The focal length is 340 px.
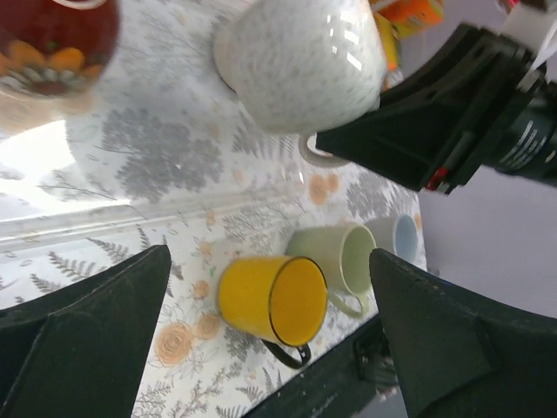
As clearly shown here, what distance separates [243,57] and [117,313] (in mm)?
154

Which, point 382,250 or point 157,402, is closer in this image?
point 382,250

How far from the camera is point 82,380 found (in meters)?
0.081

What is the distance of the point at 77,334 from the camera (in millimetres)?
79

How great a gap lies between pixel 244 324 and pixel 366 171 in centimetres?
38.7

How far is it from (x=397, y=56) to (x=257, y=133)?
0.294m

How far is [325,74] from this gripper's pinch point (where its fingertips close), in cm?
10.4

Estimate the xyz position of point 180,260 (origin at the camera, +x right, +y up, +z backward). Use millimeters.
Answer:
(-91, -48, -341)

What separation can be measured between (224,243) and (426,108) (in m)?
0.246

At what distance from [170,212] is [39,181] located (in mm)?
112

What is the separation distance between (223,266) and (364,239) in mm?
185

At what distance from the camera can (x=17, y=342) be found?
0.061 metres

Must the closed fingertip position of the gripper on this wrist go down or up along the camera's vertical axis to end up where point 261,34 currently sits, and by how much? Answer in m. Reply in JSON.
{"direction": "up", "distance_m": 0.116}

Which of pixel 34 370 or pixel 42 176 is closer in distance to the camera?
pixel 34 370

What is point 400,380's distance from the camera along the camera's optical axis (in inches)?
4.44

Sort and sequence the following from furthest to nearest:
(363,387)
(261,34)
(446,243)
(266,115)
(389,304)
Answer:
1. (446,243)
2. (363,387)
3. (266,115)
4. (261,34)
5. (389,304)

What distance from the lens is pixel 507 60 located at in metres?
0.184

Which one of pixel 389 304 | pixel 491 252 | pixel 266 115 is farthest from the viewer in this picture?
pixel 491 252

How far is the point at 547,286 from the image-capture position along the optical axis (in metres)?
0.671

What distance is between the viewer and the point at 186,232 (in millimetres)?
347

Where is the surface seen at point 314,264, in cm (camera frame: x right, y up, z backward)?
(4.4, -5.4, -35.4)

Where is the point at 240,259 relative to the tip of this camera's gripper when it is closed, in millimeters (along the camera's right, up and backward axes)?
(-33, -35, -232)

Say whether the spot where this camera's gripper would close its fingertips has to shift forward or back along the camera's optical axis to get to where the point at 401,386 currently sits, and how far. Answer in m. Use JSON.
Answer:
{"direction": "back", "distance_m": 0.037}

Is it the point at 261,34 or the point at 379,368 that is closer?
the point at 261,34

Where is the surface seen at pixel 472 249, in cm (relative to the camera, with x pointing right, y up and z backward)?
(44.7, -8.3, -75.4)

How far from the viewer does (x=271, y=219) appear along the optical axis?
43.6cm

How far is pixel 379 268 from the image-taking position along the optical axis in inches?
5.27
